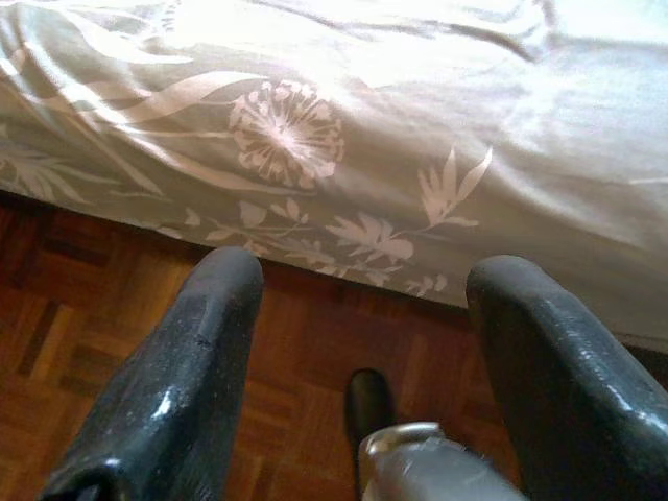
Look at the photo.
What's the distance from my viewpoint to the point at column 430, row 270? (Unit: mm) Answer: About 387 mm
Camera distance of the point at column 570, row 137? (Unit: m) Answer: About 0.289 m
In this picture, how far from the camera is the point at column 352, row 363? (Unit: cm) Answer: About 69.3 cm
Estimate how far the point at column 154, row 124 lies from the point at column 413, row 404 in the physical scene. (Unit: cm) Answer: About 56.3 cm
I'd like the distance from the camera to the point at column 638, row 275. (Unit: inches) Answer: About 12.0 in
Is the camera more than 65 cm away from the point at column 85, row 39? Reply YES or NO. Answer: NO
